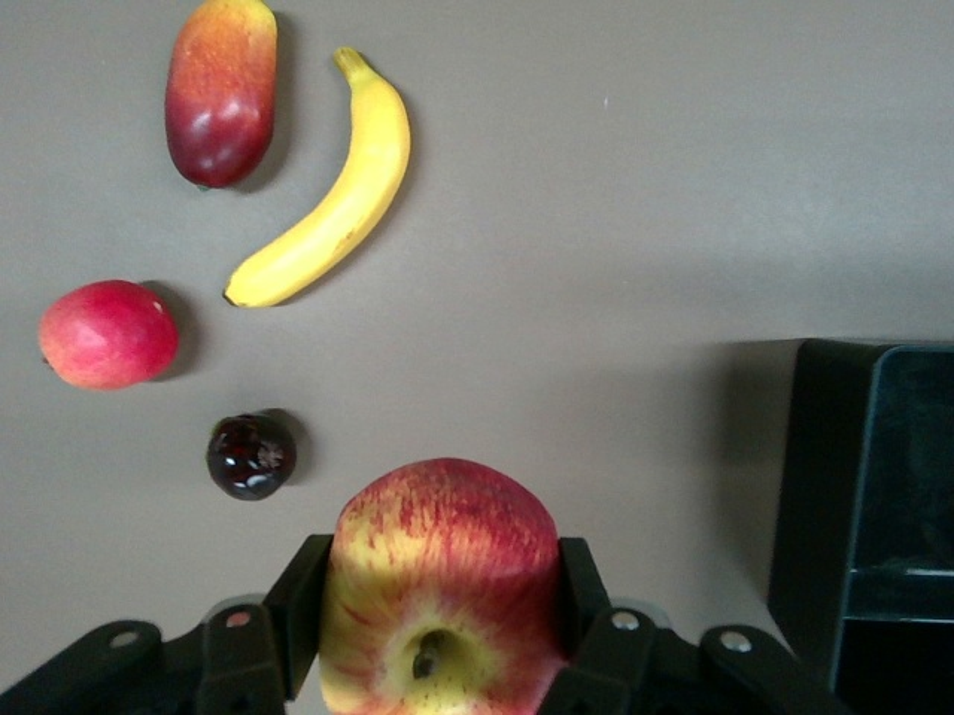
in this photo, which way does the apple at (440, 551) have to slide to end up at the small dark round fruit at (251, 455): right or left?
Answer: left
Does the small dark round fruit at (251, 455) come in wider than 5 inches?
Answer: no
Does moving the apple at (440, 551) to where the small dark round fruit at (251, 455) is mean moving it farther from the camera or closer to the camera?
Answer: farther
